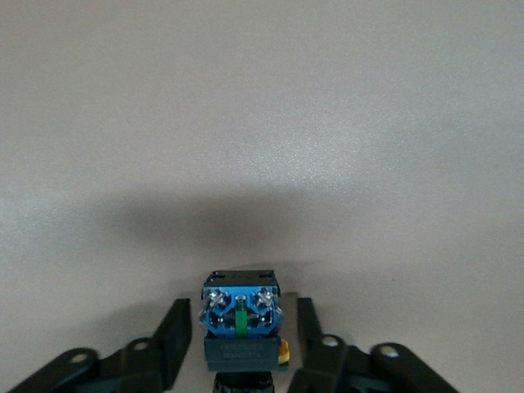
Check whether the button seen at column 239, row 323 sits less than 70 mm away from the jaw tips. Yes
